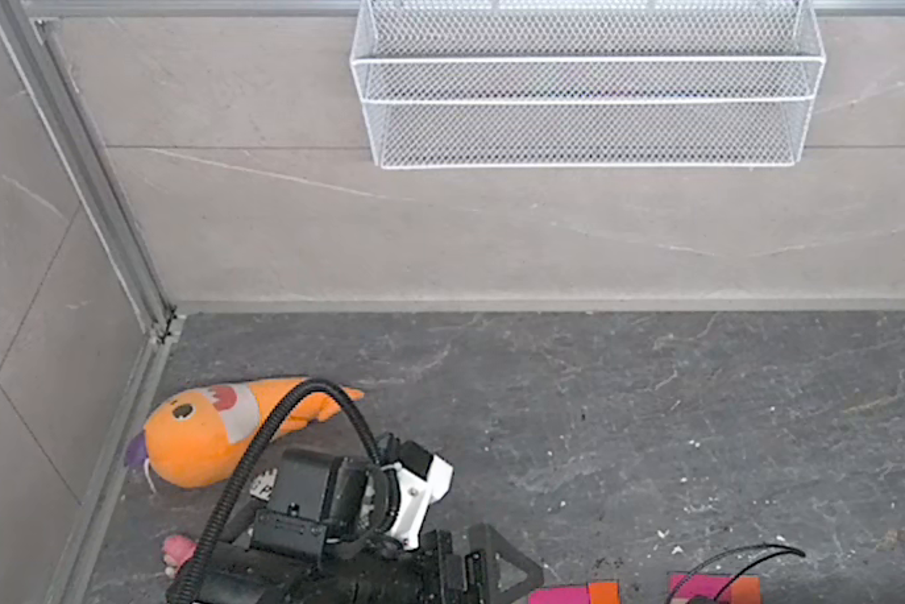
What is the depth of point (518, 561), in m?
0.74
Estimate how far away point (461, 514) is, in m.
1.04
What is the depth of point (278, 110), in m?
1.04
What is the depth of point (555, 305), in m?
1.25
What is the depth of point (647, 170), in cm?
111.1
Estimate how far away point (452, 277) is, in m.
1.25
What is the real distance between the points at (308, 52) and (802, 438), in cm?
68.3
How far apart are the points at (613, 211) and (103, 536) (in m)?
0.68
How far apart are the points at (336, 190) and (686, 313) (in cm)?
45.6
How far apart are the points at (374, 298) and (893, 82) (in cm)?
68.3
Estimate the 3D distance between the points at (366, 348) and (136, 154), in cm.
33.9
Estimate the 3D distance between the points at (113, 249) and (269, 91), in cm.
30.3
